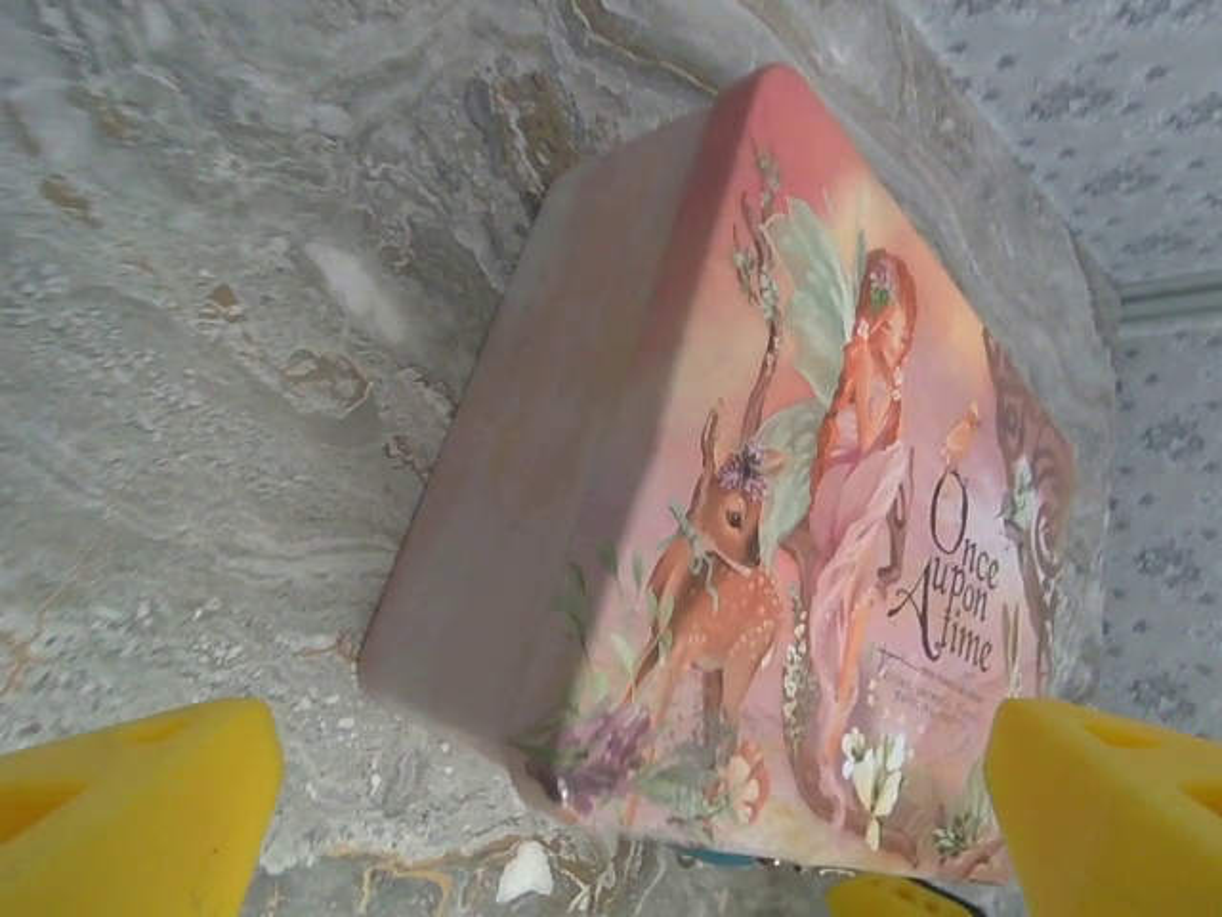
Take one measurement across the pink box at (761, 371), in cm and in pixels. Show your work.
Actual size ≈ 17.7 cm
Endpoints: (670, 839), (815, 94)
Apparent size = √((815 − 670)² + (839 − 94)²) = 759 px
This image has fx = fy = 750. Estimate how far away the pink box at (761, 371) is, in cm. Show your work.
Depth = focal length × actual size ÷ apparent size = 750 × 17.7 ÷ 759 = 17.5 cm
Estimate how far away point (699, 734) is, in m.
0.159
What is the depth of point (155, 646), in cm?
16.4
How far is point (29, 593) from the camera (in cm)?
14.9
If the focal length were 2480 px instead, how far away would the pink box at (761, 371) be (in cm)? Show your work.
Depth = focal length × actual size ÷ apparent size = 2480 × 17.7 ÷ 759 = 57.8 cm
